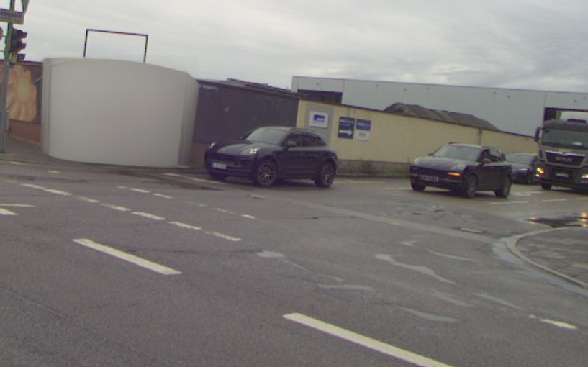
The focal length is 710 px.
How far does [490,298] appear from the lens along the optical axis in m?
8.53

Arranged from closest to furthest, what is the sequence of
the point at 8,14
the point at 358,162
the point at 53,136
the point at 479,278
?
the point at 479,278, the point at 8,14, the point at 53,136, the point at 358,162

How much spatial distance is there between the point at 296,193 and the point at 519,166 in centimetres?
2398

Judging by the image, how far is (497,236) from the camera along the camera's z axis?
15022 mm

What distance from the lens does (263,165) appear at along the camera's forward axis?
1917 centimetres

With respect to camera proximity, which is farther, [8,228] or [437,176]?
[437,176]

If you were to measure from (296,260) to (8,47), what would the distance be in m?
12.0

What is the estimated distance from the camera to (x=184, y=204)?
1270 centimetres

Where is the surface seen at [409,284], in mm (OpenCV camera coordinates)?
(1289, 1105, 8601)

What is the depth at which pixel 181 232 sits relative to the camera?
31.6ft

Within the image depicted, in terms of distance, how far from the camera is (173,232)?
375 inches

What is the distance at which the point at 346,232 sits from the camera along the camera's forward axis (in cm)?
1247

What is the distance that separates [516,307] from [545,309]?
31 cm

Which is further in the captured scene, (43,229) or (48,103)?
(48,103)

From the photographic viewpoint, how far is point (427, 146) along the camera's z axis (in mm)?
34785

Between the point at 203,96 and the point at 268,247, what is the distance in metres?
12.3

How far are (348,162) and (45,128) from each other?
12.7 meters

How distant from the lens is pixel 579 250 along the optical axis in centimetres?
1396

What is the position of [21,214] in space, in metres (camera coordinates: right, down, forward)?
(-3.61, 0.40, 9.03)

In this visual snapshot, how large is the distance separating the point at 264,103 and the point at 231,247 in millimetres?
15079

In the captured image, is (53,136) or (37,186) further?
(53,136)

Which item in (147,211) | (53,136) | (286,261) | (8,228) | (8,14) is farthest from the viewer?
(53,136)

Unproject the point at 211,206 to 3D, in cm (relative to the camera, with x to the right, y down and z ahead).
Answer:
(-153, 41, 1297)
